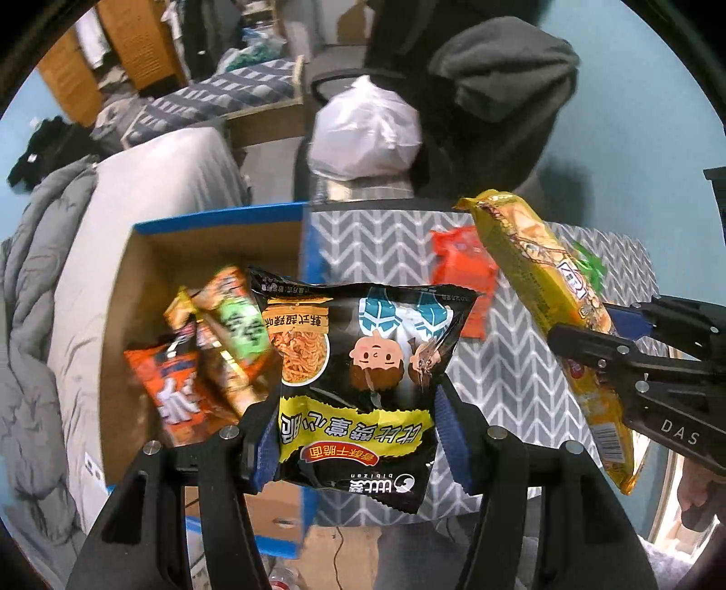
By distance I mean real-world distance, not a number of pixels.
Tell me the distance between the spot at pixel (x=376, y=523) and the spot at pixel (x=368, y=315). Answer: ~27.7 centimeters
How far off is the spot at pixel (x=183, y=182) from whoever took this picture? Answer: It's about 71.9 centimeters away.
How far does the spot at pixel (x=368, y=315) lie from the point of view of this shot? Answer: Approximately 9.6 centimeters.
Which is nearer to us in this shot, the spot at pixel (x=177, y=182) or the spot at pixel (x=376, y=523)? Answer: Should be the spot at pixel (x=376, y=523).
